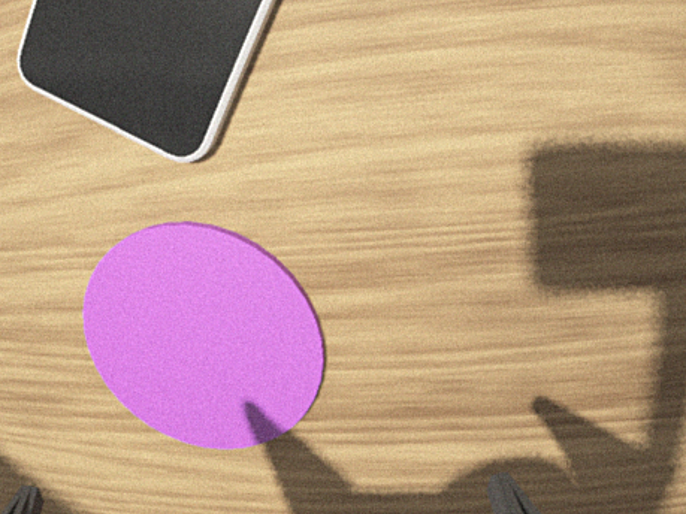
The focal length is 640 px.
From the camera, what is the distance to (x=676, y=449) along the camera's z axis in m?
0.216

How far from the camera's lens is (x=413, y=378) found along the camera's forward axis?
22.0 centimetres

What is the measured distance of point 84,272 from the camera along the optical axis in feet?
0.740

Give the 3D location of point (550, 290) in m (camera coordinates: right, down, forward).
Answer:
(0.068, 0.011, 0.201)

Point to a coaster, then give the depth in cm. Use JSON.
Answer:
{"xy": [204, 335], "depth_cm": 22.2}

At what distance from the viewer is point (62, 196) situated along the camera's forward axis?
215mm

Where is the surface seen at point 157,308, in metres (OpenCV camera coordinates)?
(-0.066, 0.019, 0.221)

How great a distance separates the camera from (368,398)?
226mm

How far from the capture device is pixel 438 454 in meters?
0.231

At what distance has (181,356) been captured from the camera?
0.227 metres

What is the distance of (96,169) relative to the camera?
0.209 meters
